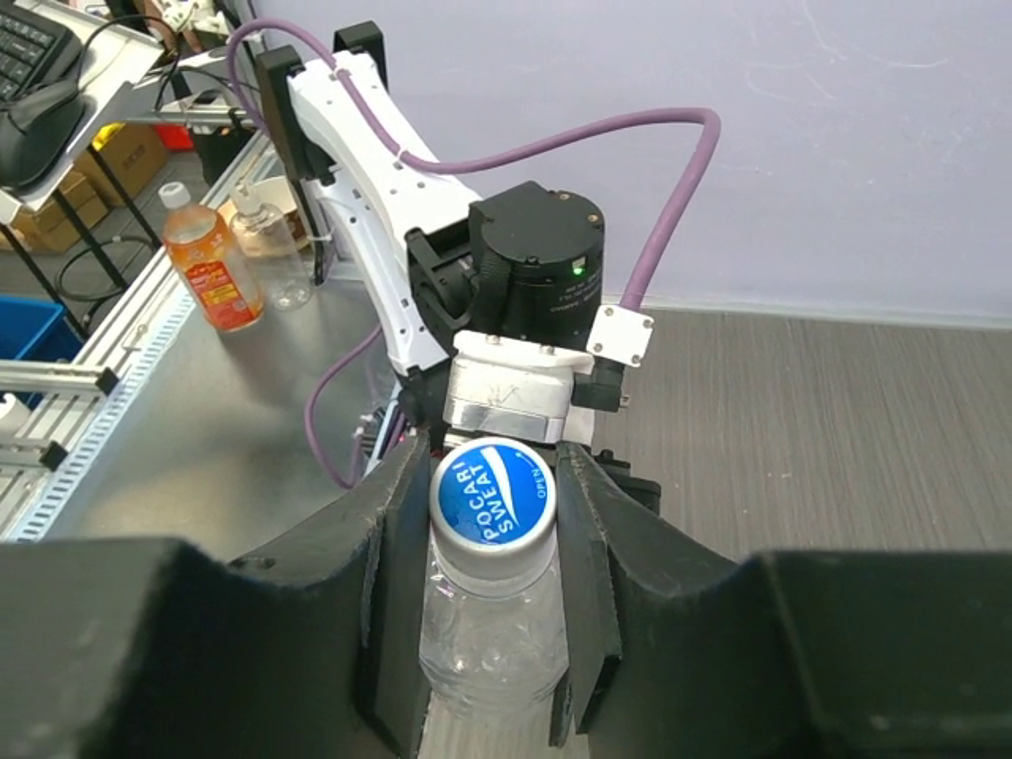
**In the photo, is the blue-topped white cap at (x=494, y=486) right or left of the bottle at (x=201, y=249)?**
right

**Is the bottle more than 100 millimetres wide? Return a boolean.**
false

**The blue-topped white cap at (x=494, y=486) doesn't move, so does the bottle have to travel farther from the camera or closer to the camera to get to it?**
closer

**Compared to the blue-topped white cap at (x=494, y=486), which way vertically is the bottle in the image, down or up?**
up

